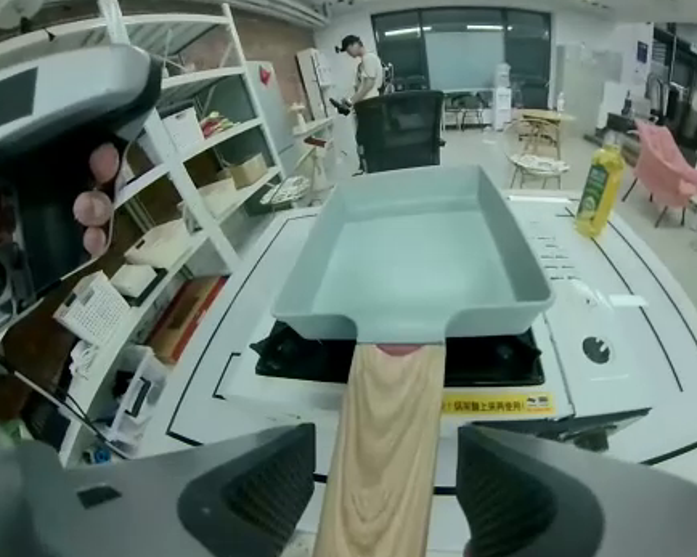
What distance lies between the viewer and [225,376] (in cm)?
28.9

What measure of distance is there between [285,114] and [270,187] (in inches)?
30.23

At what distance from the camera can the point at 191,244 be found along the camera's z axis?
1.221m

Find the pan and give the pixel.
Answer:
(413, 252)

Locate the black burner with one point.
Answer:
(493, 363)

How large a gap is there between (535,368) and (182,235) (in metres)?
1.450

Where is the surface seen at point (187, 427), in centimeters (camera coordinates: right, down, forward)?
(-20.9, 17.9, 24.5)

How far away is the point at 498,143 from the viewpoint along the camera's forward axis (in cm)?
327.0

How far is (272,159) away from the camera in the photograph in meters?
2.101

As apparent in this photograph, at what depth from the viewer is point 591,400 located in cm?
9.8

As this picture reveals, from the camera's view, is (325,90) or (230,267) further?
(325,90)

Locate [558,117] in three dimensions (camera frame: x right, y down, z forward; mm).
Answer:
(1860, -1580, 1576)

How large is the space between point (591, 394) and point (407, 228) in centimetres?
22.4

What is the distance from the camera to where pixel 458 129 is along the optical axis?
4.292 meters

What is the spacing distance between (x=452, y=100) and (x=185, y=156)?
498.0cm

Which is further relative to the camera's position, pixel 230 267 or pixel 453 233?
pixel 230 267

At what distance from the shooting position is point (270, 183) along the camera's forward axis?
7.391ft

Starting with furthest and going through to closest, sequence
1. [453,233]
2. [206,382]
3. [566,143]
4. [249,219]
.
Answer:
[566,143] → [249,219] → [206,382] → [453,233]

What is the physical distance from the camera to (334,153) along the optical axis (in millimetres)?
3917
